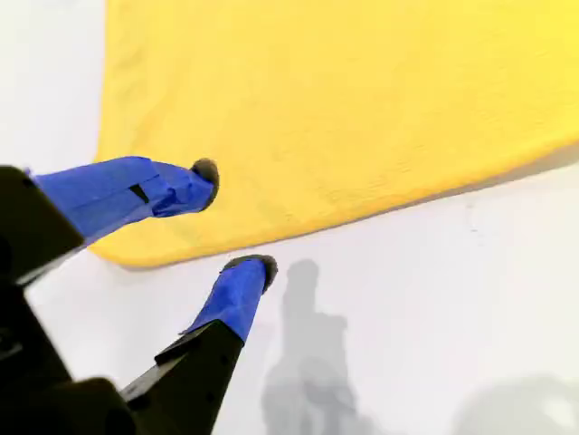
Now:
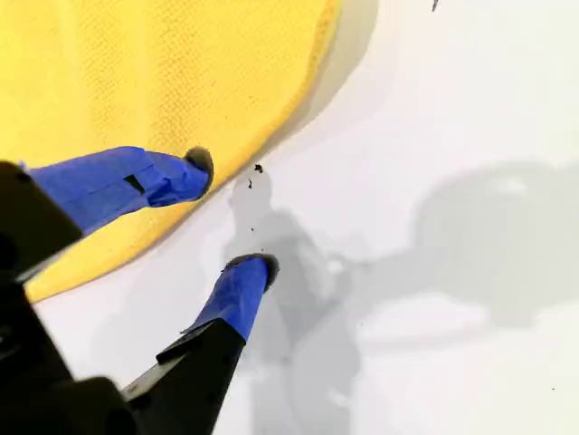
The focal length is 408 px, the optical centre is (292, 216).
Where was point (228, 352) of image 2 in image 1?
on the gripper
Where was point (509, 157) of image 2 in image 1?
out of view
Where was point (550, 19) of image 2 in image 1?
out of view
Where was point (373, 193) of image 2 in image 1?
out of view
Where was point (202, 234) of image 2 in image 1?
[379, 224]
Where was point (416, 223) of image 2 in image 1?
out of view
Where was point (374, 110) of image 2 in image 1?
out of view
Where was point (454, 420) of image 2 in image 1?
out of view
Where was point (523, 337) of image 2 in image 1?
out of view
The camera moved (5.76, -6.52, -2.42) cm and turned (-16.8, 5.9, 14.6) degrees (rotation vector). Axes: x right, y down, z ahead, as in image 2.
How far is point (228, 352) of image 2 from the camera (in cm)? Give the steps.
Same point in image 1: it moves with the camera, so can't triangulate
Depth ≈ 9.5 cm
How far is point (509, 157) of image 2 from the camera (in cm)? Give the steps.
Same point in image 1: out of view, so can't triangulate
Depth ≈ 13.6 cm
